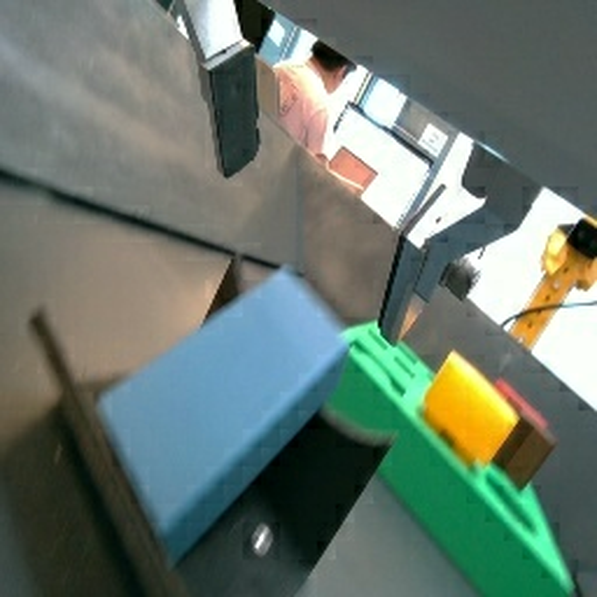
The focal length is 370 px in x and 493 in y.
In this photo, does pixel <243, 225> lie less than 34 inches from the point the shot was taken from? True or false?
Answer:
true
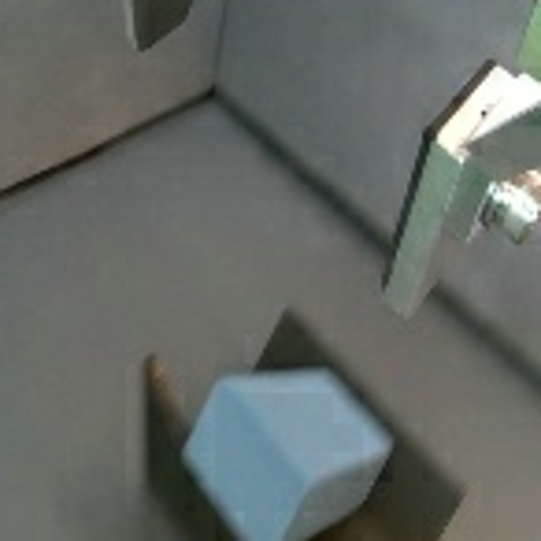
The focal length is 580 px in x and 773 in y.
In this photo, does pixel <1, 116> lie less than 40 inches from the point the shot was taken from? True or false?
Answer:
true
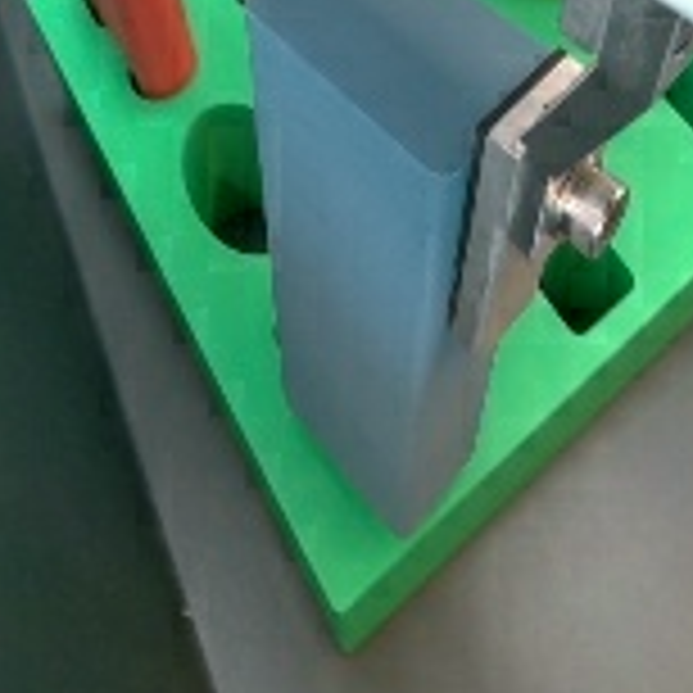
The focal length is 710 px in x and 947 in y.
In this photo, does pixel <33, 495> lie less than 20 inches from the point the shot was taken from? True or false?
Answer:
true
